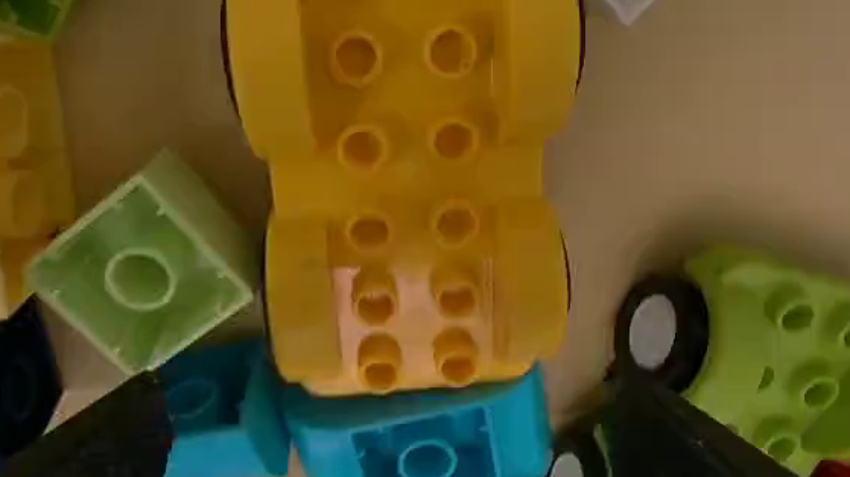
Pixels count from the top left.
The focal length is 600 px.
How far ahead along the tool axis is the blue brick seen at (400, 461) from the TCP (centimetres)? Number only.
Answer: 2.2
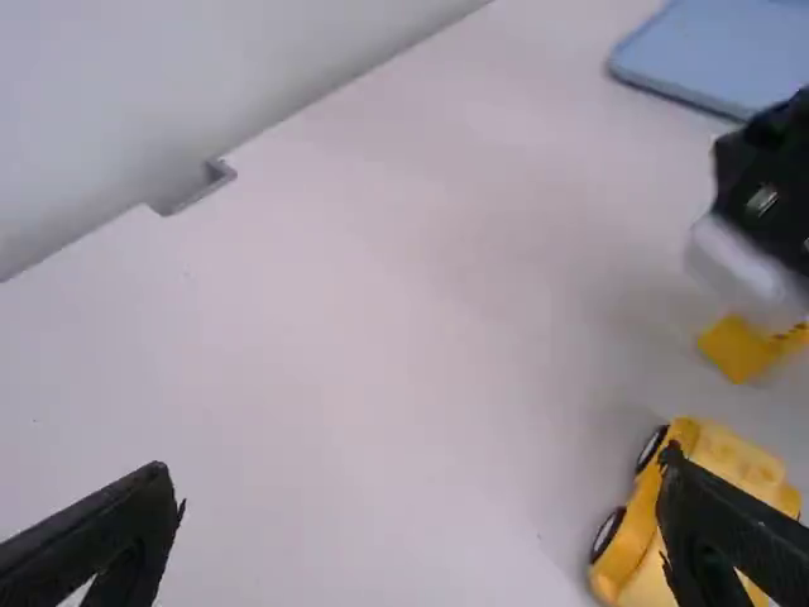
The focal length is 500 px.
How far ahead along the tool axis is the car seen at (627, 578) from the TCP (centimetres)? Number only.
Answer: 5.5
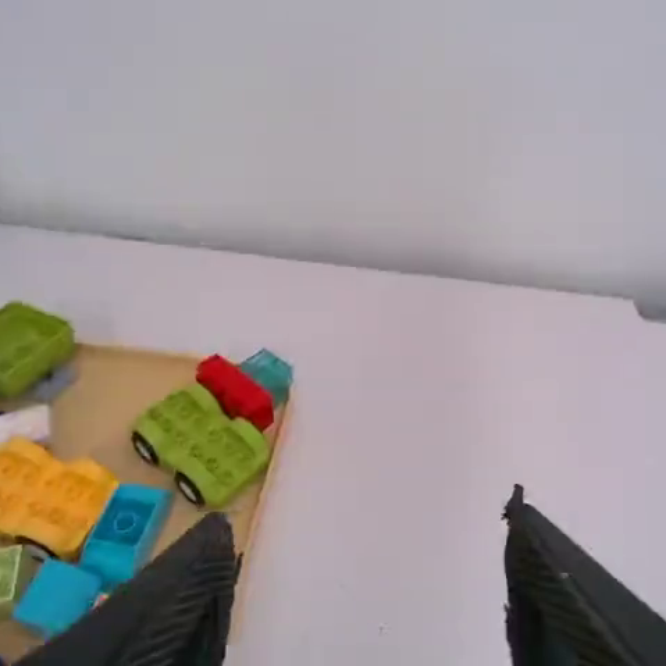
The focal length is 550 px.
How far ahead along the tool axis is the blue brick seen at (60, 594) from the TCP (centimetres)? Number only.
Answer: 13.4
